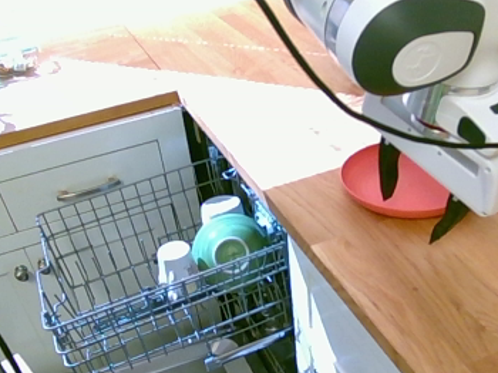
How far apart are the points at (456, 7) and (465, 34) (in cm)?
2.3
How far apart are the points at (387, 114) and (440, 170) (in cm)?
8.8
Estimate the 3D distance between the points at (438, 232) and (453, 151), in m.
0.115
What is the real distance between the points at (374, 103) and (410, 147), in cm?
6.7
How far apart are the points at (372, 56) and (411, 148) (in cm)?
20.3
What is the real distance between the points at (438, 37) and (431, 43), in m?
0.006
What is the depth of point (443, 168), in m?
0.576
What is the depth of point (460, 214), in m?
0.618
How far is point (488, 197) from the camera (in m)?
0.535
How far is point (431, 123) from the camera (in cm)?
54.5
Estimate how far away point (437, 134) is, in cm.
56.4
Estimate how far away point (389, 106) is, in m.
0.605
